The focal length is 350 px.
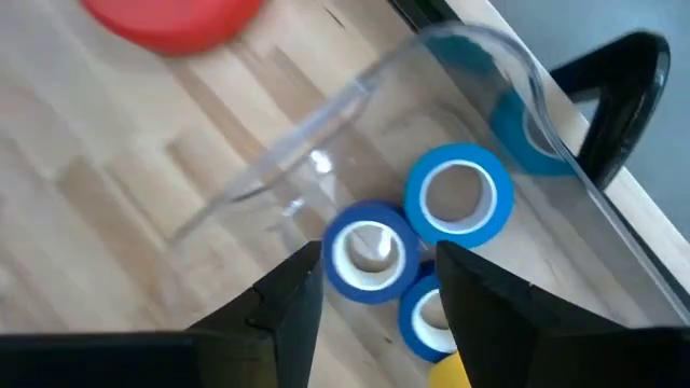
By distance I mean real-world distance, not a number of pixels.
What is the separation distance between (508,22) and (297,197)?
178 mm

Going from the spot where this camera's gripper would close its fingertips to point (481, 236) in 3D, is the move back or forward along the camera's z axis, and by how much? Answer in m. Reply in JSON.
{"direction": "forward", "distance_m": 0.090}

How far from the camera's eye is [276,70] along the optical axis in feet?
0.766

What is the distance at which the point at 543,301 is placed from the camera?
0.067 m

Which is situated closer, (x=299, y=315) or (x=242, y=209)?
(x=299, y=315)

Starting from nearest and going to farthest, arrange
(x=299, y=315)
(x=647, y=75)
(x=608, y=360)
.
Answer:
(x=608, y=360), (x=299, y=315), (x=647, y=75)

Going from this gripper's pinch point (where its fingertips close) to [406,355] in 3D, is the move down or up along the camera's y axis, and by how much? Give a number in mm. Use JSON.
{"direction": "down", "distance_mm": 96}

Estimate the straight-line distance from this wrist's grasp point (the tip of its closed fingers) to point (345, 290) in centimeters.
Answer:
11.6

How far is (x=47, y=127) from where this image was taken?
265mm

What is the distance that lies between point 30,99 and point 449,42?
12.16 inches

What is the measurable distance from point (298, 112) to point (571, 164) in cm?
16.8

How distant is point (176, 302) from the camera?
0.269 m

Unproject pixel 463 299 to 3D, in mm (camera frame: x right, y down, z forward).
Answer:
(28, 26, 86)

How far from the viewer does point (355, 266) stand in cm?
22.5

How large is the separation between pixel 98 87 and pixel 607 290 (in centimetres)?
37.8

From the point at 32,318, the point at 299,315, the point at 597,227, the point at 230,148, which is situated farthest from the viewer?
the point at 32,318

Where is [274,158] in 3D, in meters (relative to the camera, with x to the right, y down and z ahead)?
(-0.053, -0.024, 0.242)

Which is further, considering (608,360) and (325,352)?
(325,352)

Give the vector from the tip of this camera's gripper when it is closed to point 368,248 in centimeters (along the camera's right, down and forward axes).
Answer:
(0.1, 1.7, 12.2)

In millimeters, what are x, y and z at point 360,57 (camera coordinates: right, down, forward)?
(6, -88, 224)

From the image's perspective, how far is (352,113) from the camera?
230 millimetres

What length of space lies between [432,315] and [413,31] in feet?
0.584

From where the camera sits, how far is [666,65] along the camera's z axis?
0.528ft

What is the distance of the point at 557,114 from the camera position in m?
0.196

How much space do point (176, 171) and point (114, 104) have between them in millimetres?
68

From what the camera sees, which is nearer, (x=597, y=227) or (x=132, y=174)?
(x=597, y=227)

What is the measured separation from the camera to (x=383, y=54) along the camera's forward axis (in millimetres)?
222
